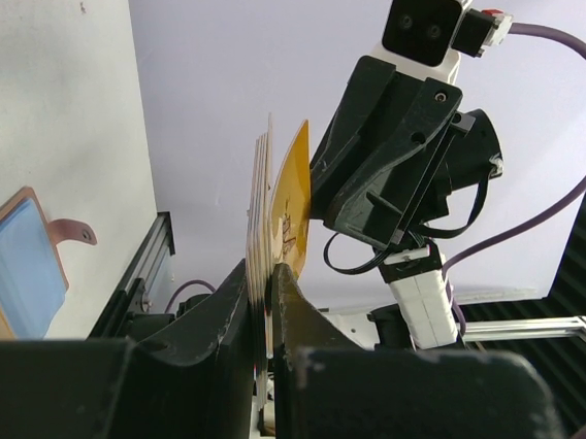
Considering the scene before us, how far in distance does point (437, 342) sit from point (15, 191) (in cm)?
46.4

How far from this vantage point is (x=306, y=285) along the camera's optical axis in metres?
0.933

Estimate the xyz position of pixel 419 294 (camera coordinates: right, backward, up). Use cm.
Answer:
(13.4, -43.4, -7.9)

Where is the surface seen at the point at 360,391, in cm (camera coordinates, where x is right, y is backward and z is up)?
(0.5, -3.1, -1.3)

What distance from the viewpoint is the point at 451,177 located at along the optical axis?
0.317m

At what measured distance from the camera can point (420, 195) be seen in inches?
9.96

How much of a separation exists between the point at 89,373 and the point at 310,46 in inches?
28.07

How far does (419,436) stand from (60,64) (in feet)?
1.445

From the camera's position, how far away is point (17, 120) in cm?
29.9

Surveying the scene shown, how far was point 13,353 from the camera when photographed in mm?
32

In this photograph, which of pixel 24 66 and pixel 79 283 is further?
pixel 79 283

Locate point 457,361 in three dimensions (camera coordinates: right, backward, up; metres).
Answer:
(0.013, -0.033, -0.011)

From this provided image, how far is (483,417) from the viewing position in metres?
0.030

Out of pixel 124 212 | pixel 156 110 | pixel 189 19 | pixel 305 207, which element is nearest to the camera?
pixel 305 207

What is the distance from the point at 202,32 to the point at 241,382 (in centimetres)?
65.5

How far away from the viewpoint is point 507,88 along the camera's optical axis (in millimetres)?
768

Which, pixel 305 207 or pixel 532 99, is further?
pixel 532 99

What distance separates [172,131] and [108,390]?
72.4cm

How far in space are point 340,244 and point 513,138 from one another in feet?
1.329

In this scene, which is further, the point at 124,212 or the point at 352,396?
the point at 124,212

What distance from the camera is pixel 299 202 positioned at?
17.4 centimetres

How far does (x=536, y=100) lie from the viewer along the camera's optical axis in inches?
30.99

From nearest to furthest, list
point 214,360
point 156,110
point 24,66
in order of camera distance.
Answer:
point 214,360, point 24,66, point 156,110
